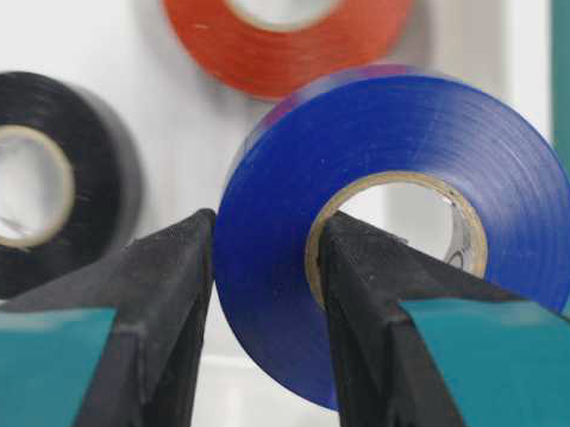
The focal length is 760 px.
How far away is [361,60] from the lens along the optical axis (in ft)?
0.700

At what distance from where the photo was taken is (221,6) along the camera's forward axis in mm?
217

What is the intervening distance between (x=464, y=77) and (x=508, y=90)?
0.113ft

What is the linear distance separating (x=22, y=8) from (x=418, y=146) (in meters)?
0.165

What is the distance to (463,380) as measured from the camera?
77 millimetres

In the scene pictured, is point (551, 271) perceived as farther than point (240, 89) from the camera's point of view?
No

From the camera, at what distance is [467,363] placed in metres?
0.080

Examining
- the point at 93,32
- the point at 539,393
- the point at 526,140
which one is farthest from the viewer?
the point at 93,32

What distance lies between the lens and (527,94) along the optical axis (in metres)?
0.189

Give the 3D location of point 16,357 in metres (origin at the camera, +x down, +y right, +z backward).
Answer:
(0.015, -0.028, -0.079)

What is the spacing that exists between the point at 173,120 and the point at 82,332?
0.521 ft

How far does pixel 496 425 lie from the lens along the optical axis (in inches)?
2.78

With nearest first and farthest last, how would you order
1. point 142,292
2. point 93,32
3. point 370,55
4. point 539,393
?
1. point 539,393
2. point 142,292
3. point 370,55
4. point 93,32

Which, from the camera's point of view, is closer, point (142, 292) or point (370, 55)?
point (142, 292)

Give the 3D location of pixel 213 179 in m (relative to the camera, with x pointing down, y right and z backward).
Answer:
(-0.011, -0.022, -0.237)

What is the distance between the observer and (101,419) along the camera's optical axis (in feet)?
0.241

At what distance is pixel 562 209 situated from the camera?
0.139m

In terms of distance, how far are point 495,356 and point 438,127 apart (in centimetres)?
6.4

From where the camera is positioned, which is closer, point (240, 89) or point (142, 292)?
point (142, 292)

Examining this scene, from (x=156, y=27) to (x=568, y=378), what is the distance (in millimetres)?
194

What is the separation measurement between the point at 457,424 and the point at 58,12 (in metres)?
0.212

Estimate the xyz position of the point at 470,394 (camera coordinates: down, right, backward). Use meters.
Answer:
(0.018, 0.018, -0.075)

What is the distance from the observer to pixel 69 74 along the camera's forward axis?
24.3 cm
